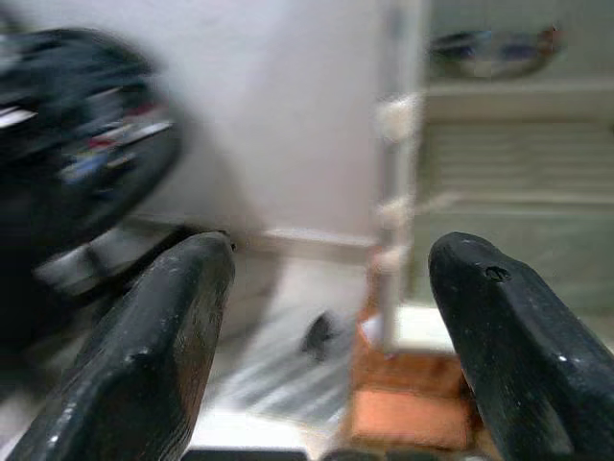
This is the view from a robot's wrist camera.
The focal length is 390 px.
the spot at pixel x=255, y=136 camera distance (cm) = 96.6
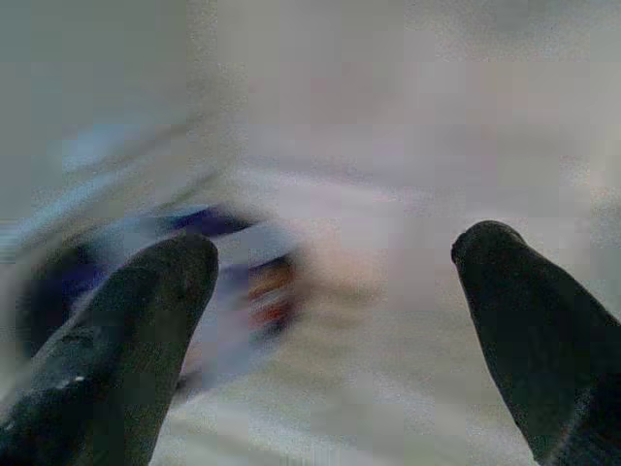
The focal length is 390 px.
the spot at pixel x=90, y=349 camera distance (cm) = 5.6
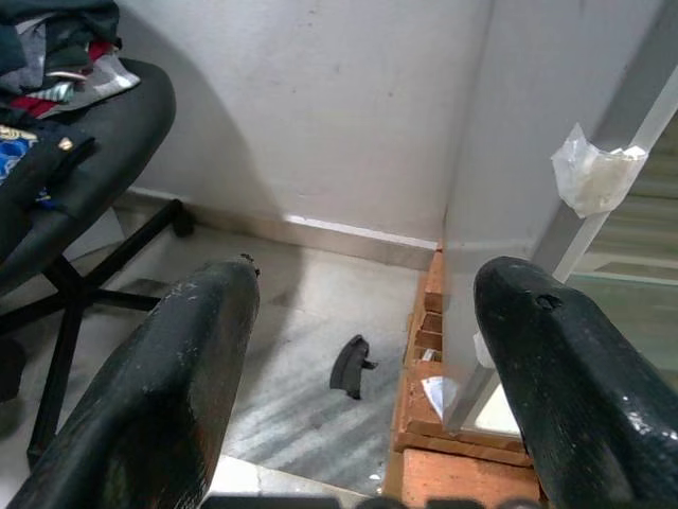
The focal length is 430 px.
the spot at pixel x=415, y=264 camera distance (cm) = 96.3
